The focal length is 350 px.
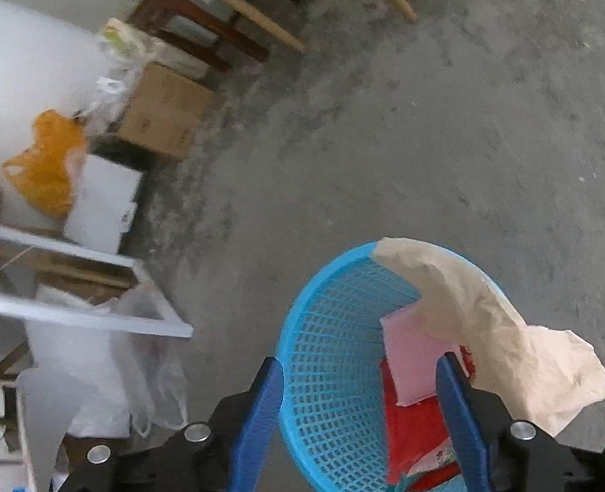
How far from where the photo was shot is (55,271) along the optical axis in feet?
3.776

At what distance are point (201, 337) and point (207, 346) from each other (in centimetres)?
3.9

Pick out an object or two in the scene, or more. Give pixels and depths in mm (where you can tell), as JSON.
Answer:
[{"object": "blue basket", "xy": [327, 358], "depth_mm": 355}, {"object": "beige bag", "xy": [499, 335]}, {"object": "red packets", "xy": [418, 433], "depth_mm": 274}]

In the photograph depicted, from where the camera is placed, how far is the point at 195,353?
857 millimetres

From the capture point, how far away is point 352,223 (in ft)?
1.935

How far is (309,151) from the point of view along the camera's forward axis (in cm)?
71.7

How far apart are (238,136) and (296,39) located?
1.024 feet

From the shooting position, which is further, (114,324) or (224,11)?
(224,11)

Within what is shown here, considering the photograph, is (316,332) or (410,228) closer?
(316,332)

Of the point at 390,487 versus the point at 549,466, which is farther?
the point at 390,487

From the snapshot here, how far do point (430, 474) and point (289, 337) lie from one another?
7.28 inches

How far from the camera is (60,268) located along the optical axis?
1183mm

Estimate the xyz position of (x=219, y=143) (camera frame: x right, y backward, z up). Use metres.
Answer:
(-0.258, -1.026, 0.310)

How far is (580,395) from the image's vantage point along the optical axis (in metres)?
0.131

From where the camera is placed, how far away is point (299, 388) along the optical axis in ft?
1.083

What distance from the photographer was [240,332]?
73.8cm

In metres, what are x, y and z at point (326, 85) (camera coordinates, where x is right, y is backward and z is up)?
(0.043, -0.742, 0.365)

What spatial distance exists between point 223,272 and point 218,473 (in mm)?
793
